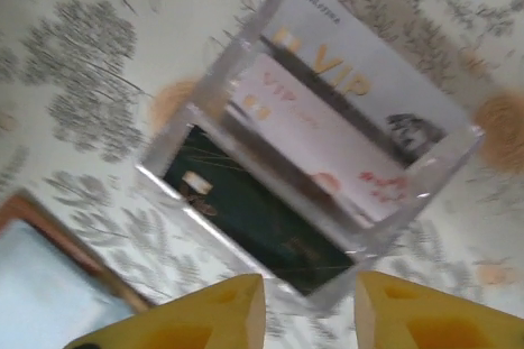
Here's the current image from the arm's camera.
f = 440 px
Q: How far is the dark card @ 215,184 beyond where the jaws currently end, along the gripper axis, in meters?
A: 0.095 m
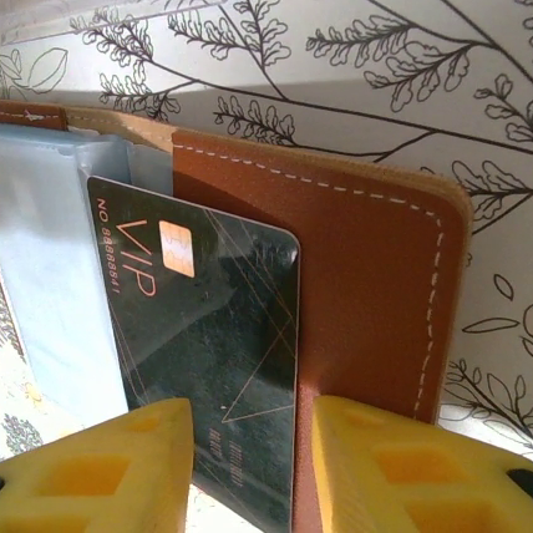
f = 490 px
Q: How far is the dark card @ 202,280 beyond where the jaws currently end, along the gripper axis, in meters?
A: 0.016 m
